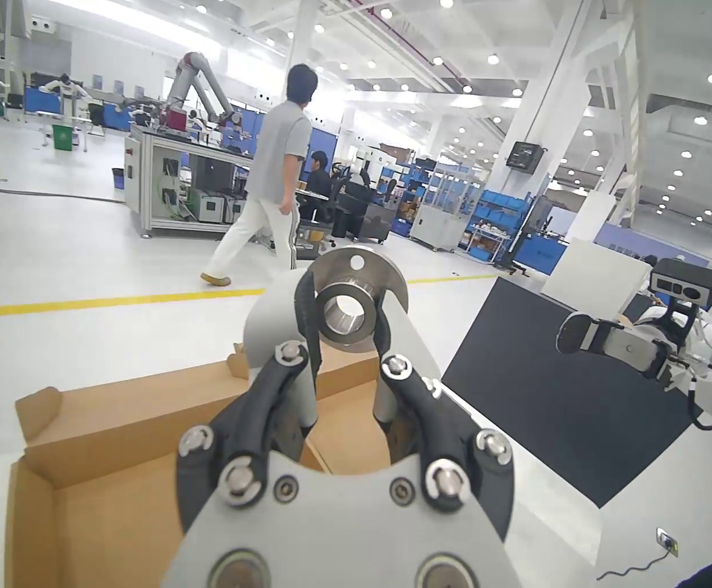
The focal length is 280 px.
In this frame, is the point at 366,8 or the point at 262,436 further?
the point at 366,8

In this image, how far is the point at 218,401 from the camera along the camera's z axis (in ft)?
1.333

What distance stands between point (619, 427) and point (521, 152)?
6101 mm

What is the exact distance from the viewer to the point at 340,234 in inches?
190.53

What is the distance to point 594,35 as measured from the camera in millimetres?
4390

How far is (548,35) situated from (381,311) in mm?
8037

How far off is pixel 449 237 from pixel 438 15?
4.553 meters

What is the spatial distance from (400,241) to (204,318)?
496.2 cm

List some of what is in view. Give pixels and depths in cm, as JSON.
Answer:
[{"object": "bored hub", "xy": [386, 279], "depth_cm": 13.3}, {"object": "black floor mat", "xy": [546, 394], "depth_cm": 103.1}]

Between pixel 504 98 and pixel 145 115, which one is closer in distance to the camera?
pixel 145 115

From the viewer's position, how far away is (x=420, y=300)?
327.0 cm

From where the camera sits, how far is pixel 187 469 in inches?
2.48

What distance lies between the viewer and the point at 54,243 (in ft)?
6.251

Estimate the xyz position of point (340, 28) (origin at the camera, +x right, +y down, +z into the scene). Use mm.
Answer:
(-350, -6044, 5998)

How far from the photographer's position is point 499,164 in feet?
19.031

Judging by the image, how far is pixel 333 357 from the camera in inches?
24.71

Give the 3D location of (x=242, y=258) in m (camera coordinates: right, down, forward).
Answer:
(-1.149, -0.360, 2.721)

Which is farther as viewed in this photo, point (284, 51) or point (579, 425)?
point (284, 51)
